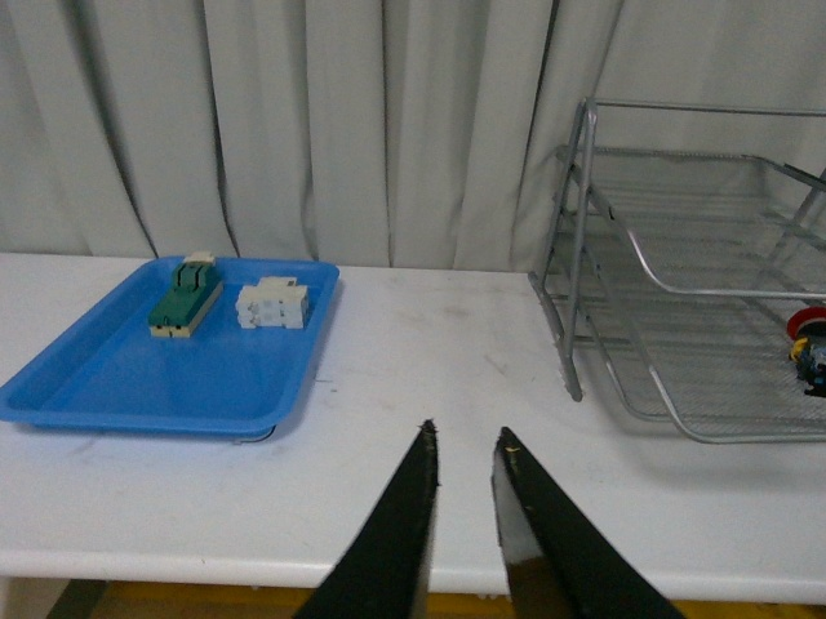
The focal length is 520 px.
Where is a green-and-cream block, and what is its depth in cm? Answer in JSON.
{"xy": [180, 295], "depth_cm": 60.6}
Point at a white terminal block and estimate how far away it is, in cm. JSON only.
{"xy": [271, 303], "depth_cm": 59.5}
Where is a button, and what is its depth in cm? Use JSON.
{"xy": [811, 342], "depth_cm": 38.2}
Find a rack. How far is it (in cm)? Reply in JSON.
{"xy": [581, 258], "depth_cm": 52.5}
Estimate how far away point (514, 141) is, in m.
0.634
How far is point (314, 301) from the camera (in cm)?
65.7
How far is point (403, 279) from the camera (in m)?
0.735
